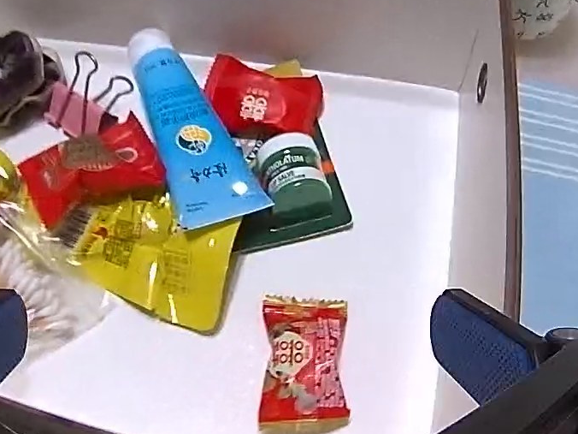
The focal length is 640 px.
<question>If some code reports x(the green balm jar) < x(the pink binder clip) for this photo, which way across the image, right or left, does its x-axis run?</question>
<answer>left</answer>
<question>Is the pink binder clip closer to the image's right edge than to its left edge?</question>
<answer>no</answer>
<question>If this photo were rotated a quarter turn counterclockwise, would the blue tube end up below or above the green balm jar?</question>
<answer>below</answer>
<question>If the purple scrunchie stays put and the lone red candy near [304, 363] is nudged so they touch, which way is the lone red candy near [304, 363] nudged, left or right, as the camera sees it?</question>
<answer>left</answer>
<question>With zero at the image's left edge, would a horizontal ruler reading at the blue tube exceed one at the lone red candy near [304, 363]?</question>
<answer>no</answer>
